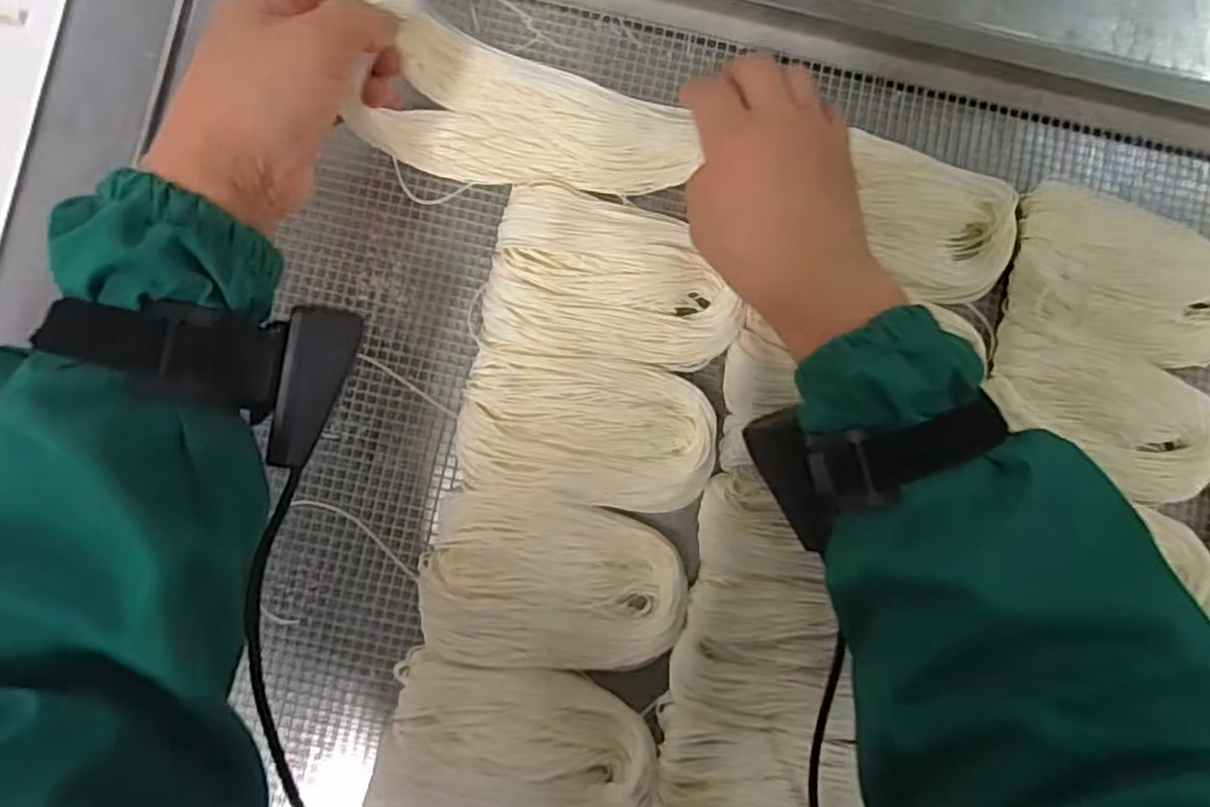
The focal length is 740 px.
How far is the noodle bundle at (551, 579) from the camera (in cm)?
41.3
